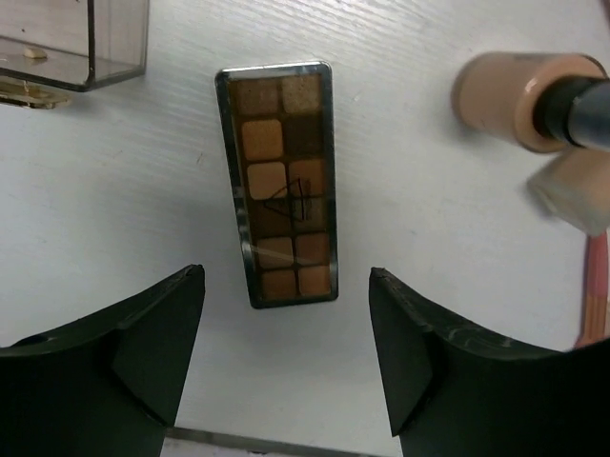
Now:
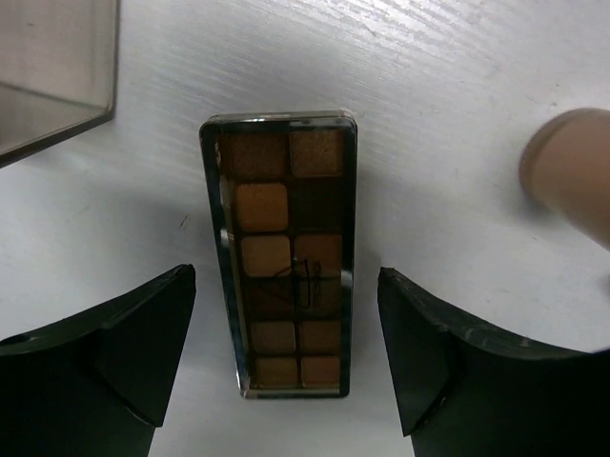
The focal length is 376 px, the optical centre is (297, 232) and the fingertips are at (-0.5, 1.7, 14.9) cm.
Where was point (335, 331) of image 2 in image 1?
[325, 243]
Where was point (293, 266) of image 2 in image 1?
[288, 186]
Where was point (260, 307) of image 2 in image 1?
[264, 227]
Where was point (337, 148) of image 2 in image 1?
[318, 89]
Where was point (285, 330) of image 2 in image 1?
[284, 246]
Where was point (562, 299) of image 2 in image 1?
[494, 205]
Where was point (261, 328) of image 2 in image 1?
[265, 245]
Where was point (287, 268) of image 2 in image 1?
[283, 188]
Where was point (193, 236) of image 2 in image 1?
[208, 170]
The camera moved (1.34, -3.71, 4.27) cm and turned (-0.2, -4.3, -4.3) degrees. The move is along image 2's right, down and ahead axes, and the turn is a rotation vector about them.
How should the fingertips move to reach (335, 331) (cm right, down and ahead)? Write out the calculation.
Same point in image 1: (325, 243)
Lens distortion: small
Without the rotation = (325, 243) rotated by (0.2, 4.3, 4.3) degrees = (353, 245)
Shift in y = 245 − 331 = -86 px
Pixels from centre = 245 − 232 = 13 px
Depth = (focal length × move down − pixels from centre × move ahead) / shift = (376 × (-3.71) − 13 × 4.27) / (-86) = (-1394.96 − 55.51) / (-86) = -1450.47 / (-86) = 16.9 cm
Right of the camera = (x − centre x) × depth / focal length = (335 − 297) × 16.9 / 376 = 1.7 cm
Down from the camera = (y − centre y) × depth / focal length = (331 − 232) × 16.9 / 376 = 4.4 cm
From the fingertips = (right, down, depth) − fingertips = (1.7, 4.4, 16.9) − (-0.5, 1.7, 14.9) = (2.2, 2.7, 2.0) cm
Between the fingers? no
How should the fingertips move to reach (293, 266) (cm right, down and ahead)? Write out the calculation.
Same point in image 1: (288, 186)
Lens distortion: small
Without the rotation = (288, 186) rotated by (0.2, 4.3, 4.3) degrees = (320, 185)
Shift in y = 185 − 266 = -81 px
Pixels from centre = 185 − 232 = -47 px
Depth = (focal length × move down − pixels from centre × move ahead) / shift = (376 × (-3.71) − (-47) × 4.27) / (-81) = (-1394.96 − (-200.69)) / (-81) = -1194.27 / (-81) = 14.7 cm
Right of the camera = (x − centre x) × depth / focal length = (293 − 297) × 14.7 / 376 = -0.2 cm
Down from the camera = (y − centre y) × depth / focal length = (266 − 232) × 14.7 / 376 = 1.3 cm
From the fingertips = (right, down, depth) − fingertips = (-0.2, 1.3, 14.7) − (-0.5, 1.7, 14.9) = (0.3, -0.4, -0.2) cm
Between the fingers? yes
